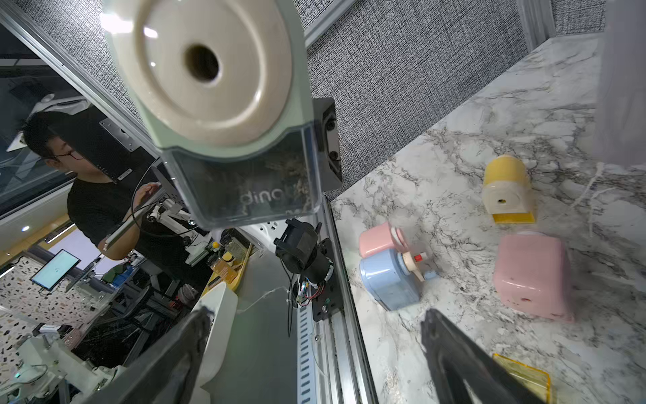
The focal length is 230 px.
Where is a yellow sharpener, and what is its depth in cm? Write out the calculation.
Location: (508, 199)
Opposite edges: (502, 155), (510, 223)
Apparent size = √((510 - 502)² + (223 - 155)²) = 68 px
Physical size ≈ 9.8 cm
Depth = focal length × physical size / apparent size = 230 × 9.8 / 68 = 33.1 cm
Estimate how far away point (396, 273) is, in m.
0.328
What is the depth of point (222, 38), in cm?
6.0
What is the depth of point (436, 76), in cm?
67.4
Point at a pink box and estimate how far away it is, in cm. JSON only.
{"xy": [532, 283], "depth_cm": 22.3}
